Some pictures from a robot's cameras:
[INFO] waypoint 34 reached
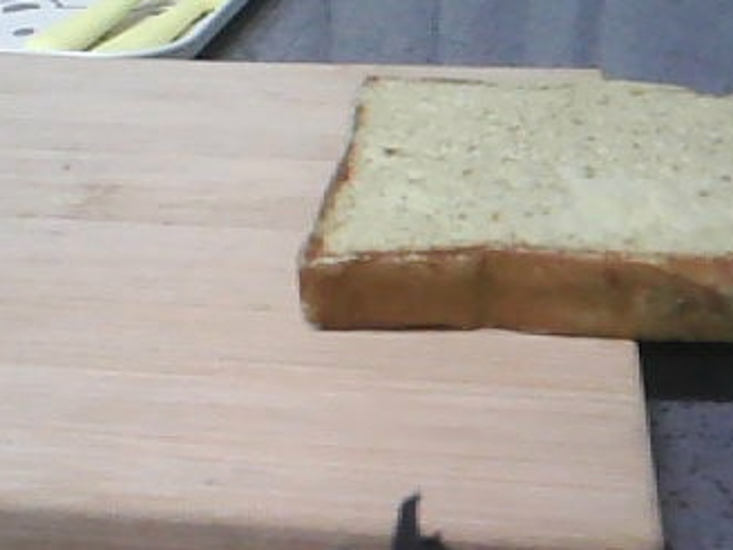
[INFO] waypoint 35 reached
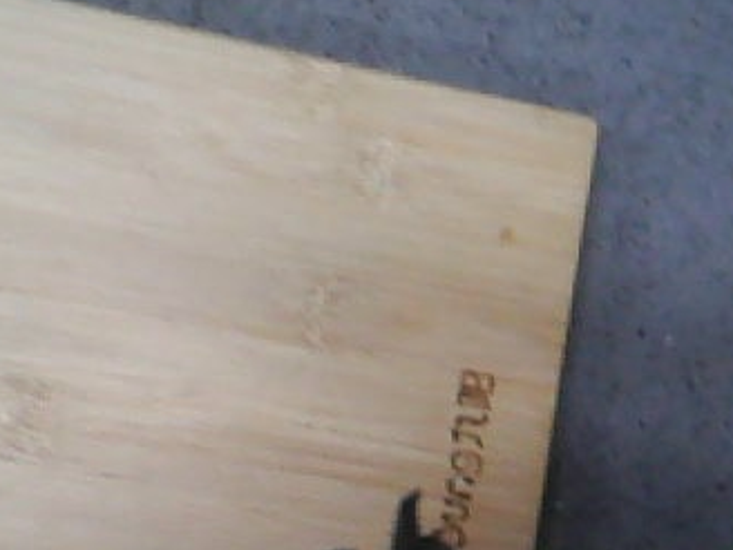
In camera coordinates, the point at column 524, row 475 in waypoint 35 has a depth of 305 millimeters.
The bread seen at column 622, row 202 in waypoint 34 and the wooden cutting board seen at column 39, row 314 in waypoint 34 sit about 138 millimeters from each other.
